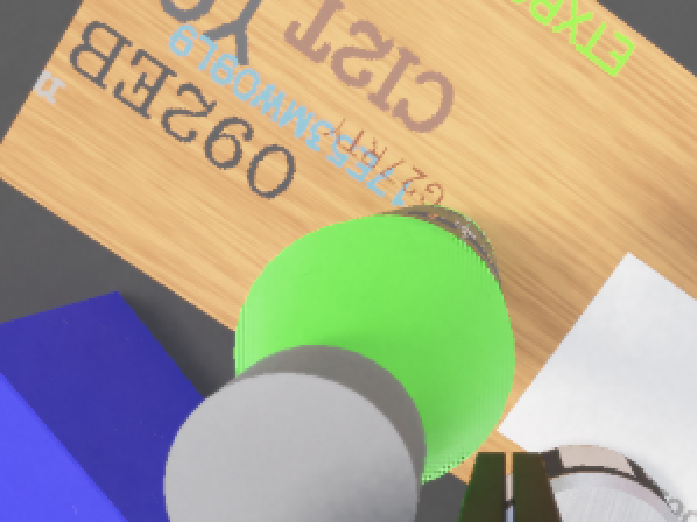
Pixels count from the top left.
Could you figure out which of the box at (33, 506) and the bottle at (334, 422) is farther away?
the box
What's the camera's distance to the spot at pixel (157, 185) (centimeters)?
around 28.2 centimeters
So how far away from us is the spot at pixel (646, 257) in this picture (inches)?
around 9.4 inches
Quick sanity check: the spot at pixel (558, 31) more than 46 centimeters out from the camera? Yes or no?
no
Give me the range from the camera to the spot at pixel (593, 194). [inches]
around 9.5 inches
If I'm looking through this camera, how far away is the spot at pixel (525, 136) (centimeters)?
around 24.6 centimeters
